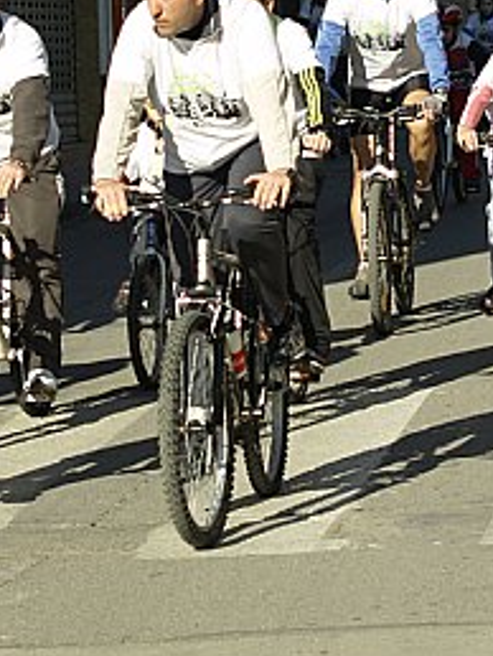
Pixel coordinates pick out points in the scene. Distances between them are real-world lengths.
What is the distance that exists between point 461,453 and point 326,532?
1553 millimetres

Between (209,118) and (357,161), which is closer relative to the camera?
(209,118)

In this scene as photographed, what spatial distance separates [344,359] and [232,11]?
4002 millimetres

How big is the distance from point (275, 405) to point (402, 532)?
79cm

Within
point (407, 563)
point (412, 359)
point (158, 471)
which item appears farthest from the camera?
point (412, 359)

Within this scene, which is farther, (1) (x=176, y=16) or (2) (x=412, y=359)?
(2) (x=412, y=359)

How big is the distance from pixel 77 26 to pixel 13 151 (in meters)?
16.1

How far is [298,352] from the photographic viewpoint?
11.0m

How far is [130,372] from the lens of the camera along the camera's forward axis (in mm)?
12779

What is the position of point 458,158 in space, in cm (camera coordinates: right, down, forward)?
(163, -130, 2167)

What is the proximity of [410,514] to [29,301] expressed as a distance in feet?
9.07

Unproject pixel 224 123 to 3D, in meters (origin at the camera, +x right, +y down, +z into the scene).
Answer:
(-0.07, -0.66, 9.05)

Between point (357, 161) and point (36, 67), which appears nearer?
point (36, 67)

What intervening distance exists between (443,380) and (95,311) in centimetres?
402

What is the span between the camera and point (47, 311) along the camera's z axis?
36.6 feet

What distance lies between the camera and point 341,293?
15.6m

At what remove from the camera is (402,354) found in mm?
12828

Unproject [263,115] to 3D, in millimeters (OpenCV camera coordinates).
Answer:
(51, -661, 8793)

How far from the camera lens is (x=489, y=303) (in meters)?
14.0

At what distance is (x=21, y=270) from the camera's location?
11149mm

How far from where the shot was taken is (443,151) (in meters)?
21.3

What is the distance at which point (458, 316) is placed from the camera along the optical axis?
14.3m

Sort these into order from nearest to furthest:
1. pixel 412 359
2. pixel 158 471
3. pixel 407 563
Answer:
1. pixel 407 563
2. pixel 158 471
3. pixel 412 359
